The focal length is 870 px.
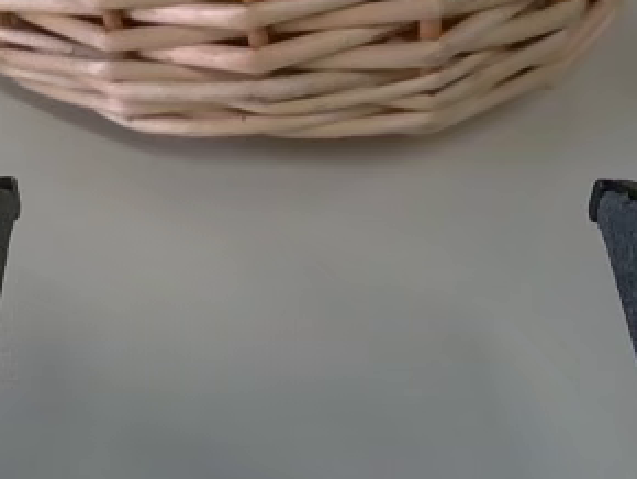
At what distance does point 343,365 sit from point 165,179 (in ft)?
0.211

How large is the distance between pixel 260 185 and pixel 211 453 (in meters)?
0.071

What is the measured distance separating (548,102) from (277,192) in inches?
3.05

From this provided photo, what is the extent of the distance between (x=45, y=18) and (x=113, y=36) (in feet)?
0.067

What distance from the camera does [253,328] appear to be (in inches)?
6.86

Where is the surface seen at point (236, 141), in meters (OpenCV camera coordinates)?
(-0.020, -0.024, 0.209)

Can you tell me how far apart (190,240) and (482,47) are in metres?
0.077

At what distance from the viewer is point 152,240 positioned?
0.623ft

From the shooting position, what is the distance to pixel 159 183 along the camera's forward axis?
0.659 feet

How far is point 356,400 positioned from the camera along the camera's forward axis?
16.3 centimetres

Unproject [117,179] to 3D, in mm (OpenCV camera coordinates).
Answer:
(-47, -14, 201)

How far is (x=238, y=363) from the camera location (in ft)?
0.548

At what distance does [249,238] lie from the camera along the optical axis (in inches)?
7.53

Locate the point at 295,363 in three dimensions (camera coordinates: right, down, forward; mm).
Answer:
(-5, 23, 168)

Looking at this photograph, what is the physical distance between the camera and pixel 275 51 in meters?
0.177

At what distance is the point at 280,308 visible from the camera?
7.03 inches

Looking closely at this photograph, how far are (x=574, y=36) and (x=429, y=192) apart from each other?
50mm

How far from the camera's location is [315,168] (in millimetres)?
207
